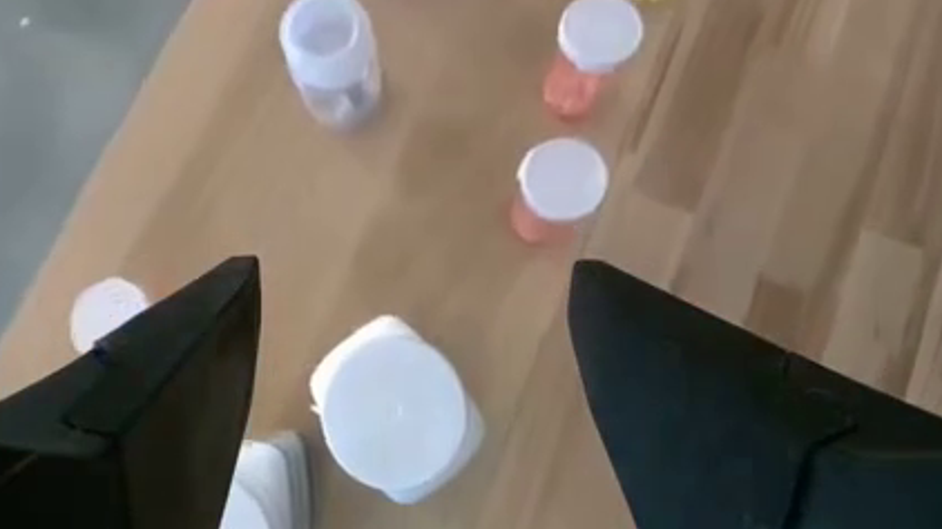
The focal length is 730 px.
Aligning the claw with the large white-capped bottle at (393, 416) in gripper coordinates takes 0.3 centimetres left and 7.2 centimetres down.
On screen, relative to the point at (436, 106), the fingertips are lower.
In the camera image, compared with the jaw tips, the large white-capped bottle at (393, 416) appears lower.
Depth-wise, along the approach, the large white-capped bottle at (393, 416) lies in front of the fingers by 6.1 centimetres.
